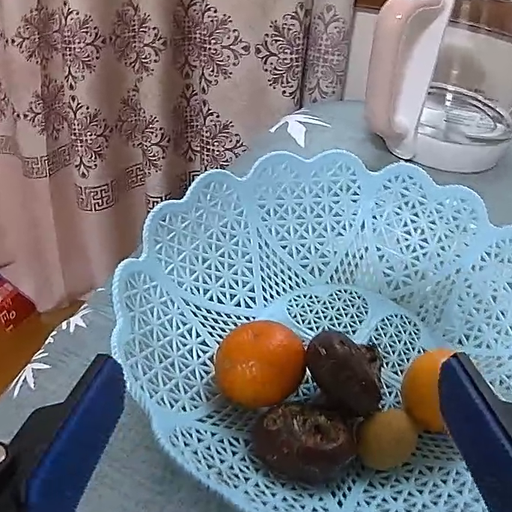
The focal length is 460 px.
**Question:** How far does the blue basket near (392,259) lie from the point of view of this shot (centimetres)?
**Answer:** about 27.0 centimetres

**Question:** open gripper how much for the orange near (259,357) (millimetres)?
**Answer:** about 38 millimetres

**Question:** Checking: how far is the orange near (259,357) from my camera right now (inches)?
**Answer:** about 7.3 inches

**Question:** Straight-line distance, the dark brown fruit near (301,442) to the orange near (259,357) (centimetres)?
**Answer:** about 4.0 centimetres

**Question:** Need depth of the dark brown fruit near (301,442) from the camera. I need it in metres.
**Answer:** about 0.160 metres

